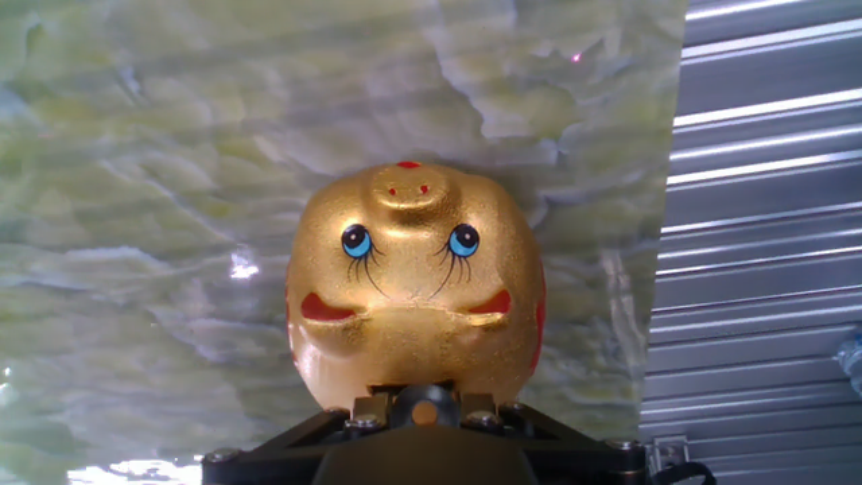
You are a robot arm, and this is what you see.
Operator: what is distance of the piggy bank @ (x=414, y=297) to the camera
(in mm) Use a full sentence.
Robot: The piggy bank @ (x=414, y=297) appears at a camera distance of 245 mm.
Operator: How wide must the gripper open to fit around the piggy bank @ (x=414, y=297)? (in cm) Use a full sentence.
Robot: The estimated width of the piggy bank @ (x=414, y=297) is 11.7 cm.
